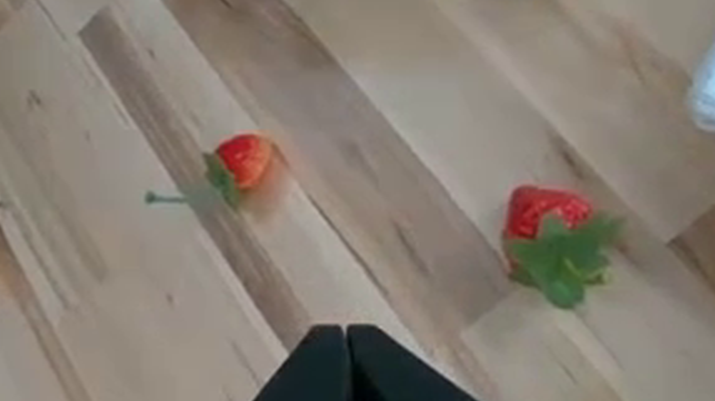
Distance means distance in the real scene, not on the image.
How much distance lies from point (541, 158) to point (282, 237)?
0.347 feet

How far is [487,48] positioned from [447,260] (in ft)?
0.272

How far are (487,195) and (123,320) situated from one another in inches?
6.52

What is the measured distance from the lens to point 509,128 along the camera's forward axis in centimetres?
30.8

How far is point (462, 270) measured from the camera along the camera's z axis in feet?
0.994

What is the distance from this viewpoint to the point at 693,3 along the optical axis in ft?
0.970

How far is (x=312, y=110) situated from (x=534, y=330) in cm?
12.5

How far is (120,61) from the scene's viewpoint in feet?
1.240

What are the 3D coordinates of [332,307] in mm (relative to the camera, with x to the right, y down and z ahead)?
(-10, 42, 317)

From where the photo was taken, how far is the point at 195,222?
1.131 feet

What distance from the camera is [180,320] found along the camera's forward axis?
33.8 cm

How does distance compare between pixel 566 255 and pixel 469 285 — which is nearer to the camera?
pixel 566 255

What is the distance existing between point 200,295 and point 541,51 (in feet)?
0.549

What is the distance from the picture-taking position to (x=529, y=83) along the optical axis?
0.309 meters

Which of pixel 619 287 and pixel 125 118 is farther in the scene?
pixel 125 118

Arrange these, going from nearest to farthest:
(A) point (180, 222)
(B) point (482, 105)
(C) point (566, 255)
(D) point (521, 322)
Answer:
(C) point (566, 255) < (D) point (521, 322) < (B) point (482, 105) < (A) point (180, 222)

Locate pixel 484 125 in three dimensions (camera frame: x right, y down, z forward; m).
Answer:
(0.047, -0.028, 0.312)

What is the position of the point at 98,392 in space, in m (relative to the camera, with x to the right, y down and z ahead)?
(-0.114, 0.084, 0.344)

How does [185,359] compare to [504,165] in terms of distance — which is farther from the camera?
[185,359]

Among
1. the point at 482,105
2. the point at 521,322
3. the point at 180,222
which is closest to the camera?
the point at 521,322

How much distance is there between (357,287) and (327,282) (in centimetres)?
1.3

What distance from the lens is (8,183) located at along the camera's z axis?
38.6 centimetres

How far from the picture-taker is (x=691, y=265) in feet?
0.913
